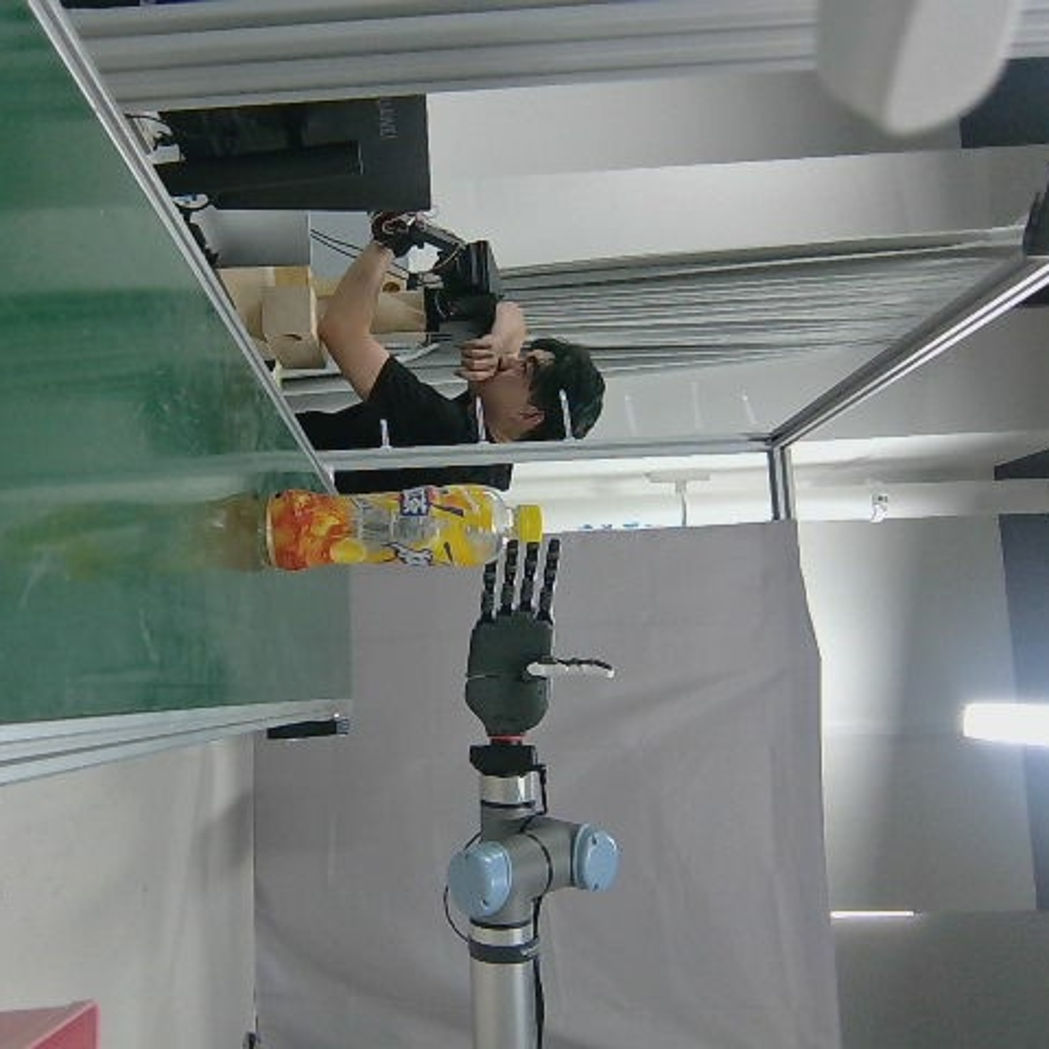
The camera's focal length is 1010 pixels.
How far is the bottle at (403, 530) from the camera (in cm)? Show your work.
Real span ≈ 6.1 cm
Edges: (402, 493), (404, 563)
Apparent span = √((404 - 402)² + (563 - 493)²) = 70 px
Distance = focal length × real span / apparent span = 1010 × 6.1 / 70 = 88.0 cm
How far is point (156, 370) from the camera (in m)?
0.510
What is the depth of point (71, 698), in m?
0.377
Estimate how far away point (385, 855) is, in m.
1.640
